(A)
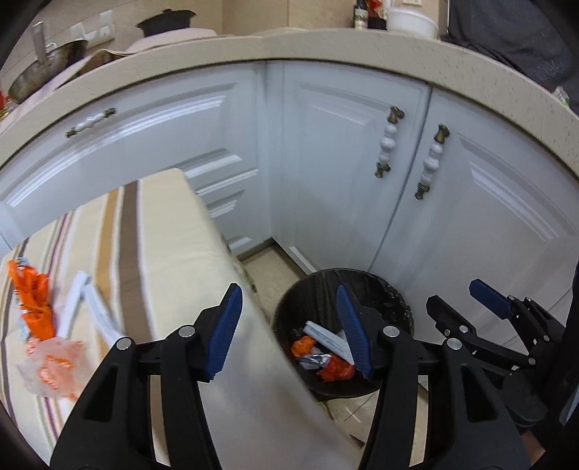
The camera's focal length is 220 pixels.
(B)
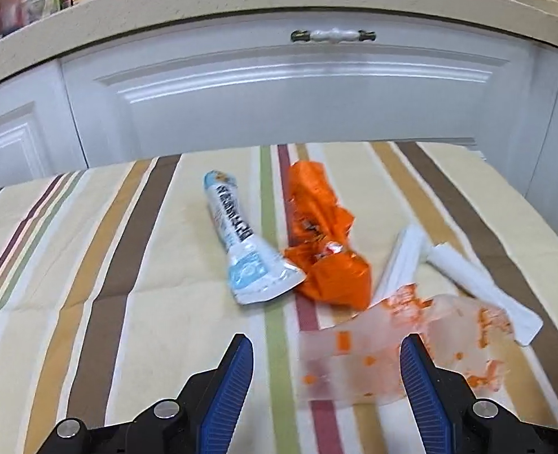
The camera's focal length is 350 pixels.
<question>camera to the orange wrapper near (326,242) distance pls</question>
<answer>7.5in</answer>
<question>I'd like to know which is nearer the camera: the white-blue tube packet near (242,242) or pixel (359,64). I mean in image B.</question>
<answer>the white-blue tube packet near (242,242)</answer>
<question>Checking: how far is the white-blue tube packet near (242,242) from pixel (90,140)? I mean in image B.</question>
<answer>15.5in</answer>
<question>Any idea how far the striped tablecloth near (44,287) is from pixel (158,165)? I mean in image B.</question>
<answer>7.7in</answer>
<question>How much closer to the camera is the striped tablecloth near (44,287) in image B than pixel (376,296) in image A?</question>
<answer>8.1in</answer>
